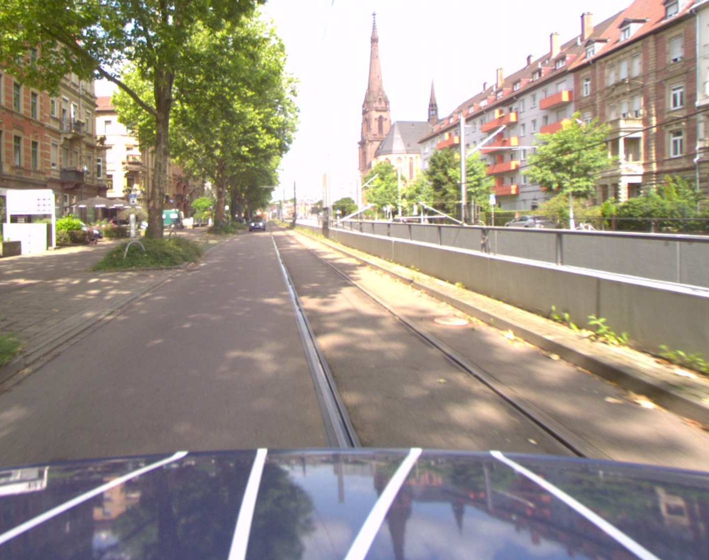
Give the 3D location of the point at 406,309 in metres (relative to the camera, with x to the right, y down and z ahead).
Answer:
(0.79, 0.48, 8.25)

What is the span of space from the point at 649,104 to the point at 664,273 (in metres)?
31.1

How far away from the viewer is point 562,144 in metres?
34.2

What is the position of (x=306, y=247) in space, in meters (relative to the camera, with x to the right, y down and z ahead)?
(-2.62, -1.65, 22.95)

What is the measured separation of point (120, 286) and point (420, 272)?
713cm

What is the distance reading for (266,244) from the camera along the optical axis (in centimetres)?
2614

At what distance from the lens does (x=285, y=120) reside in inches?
1599

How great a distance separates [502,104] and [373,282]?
56980 millimetres

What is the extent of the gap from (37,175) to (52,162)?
242 cm

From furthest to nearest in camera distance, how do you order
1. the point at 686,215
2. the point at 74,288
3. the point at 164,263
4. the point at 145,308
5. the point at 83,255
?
the point at 686,215 > the point at 83,255 > the point at 164,263 > the point at 74,288 > the point at 145,308

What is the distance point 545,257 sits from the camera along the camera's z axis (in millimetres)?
20558

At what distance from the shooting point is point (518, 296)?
701 cm

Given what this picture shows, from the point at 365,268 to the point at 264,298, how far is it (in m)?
5.45

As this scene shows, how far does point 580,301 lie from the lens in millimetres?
5749

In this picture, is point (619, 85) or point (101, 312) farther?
point (619, 85)

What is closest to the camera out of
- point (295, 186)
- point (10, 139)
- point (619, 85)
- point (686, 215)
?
point (10, 139)

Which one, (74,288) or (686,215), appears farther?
(686,215)

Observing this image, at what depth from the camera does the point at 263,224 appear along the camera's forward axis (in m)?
48.4

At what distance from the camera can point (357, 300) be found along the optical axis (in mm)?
8992

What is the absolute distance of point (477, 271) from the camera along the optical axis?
27.0 ft

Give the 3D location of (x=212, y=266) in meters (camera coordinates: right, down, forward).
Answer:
(-4.93, -0.42, 14.98)

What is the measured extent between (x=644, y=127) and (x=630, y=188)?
195 inches

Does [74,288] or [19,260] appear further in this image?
[19,260]
